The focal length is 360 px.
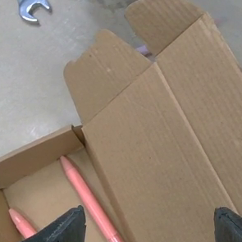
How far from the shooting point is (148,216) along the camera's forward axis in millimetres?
261

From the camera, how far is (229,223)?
0.379 feet

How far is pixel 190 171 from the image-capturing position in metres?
0.236

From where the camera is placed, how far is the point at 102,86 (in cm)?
28.5

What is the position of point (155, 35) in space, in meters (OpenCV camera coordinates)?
(0.024, -0.058, 0.247)

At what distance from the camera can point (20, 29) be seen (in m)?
0.402

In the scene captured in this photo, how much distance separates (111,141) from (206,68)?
9.8cm

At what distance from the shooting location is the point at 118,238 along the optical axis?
31.1cm

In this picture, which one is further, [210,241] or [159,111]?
[159,111]

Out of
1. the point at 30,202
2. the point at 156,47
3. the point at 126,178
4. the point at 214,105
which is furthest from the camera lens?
the point at 30,202

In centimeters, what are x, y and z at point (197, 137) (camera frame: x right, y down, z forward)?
(5.1, 1.1, 23.4)

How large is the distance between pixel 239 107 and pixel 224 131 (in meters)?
0.018

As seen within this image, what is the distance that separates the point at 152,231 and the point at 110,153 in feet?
0.227

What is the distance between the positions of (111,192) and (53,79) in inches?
5.91

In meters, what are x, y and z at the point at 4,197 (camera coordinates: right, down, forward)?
(-0.108, 0.072, 0.340)

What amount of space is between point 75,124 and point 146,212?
13.4 centimetres

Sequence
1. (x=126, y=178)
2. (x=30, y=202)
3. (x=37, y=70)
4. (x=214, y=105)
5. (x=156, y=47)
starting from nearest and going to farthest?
(x=214, y=105)
(x=156, y=47)
(x=126, y=178)
(x=30, y=202)
(x=37, y=70)

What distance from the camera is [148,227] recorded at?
0.261 metres

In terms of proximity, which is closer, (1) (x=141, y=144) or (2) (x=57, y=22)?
(1) (x=141, y=144)

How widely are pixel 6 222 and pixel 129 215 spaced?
0.118 meters

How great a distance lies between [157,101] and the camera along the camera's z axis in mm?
253

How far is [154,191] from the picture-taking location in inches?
10.10

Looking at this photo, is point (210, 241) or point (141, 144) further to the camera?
point (141, 144)
